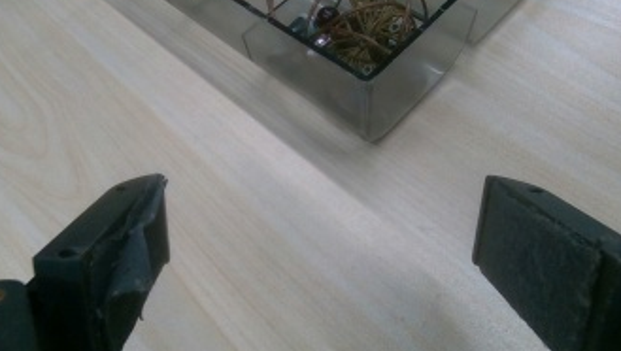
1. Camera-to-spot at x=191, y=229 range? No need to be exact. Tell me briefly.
Close to 151 mm.
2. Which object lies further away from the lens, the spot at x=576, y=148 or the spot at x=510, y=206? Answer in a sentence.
The spot at x=576, y=148 sits farther back.
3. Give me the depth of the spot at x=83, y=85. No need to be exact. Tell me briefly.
190 mm, roughly.
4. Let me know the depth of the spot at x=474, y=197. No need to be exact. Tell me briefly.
Roughly 146 mm.
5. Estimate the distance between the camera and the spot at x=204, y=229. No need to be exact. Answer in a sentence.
That's 151 mm.
